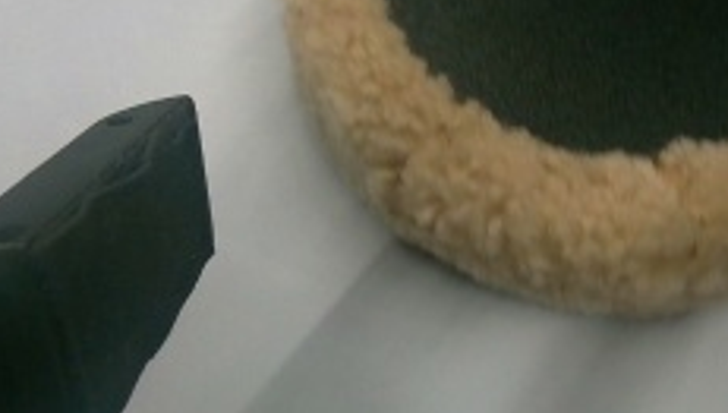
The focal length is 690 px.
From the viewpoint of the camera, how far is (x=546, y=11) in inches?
4.98

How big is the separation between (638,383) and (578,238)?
0.03 metres

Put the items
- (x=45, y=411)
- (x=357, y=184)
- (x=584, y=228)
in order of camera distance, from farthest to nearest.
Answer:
1. (x=357, y=184)
2. (x=584, y=228)
3. (x=45, y=411)

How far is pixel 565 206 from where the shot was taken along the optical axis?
0.10 metres

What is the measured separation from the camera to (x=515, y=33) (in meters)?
0.12

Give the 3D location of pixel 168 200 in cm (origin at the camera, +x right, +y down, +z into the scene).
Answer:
(-2.4, -0.1, 8.8)

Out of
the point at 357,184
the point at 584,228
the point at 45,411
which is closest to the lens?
the point at 45,411

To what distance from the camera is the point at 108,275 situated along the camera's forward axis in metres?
0.08

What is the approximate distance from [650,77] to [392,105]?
0.05 metres

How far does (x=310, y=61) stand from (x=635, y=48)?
0.06 m

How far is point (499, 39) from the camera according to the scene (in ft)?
0.40

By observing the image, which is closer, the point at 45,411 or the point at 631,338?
the point at 45,411

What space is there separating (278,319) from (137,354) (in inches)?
1.91

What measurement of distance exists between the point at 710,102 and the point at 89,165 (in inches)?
3.92

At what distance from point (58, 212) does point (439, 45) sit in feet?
0.24

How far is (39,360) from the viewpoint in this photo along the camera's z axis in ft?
0.23

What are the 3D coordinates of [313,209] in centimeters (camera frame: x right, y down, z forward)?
(-1.0, 0.0, 13.9)

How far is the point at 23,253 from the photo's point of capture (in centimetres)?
6.6

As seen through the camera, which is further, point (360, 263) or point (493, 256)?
point (360, 263)

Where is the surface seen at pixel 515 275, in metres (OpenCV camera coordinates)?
(0.026, 0.012, 0.114)

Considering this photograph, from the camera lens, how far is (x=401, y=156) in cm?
11.4

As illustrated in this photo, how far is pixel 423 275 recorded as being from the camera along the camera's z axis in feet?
0.43

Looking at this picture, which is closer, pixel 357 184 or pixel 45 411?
pixel 45 411
